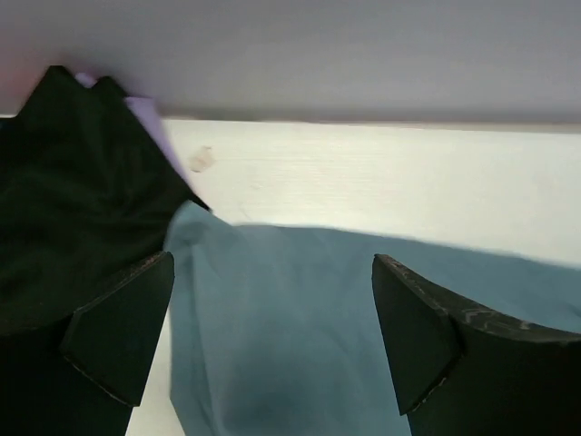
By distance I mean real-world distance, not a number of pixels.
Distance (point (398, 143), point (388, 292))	31 cm
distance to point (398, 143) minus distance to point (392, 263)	27 cm
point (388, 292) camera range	12 cm
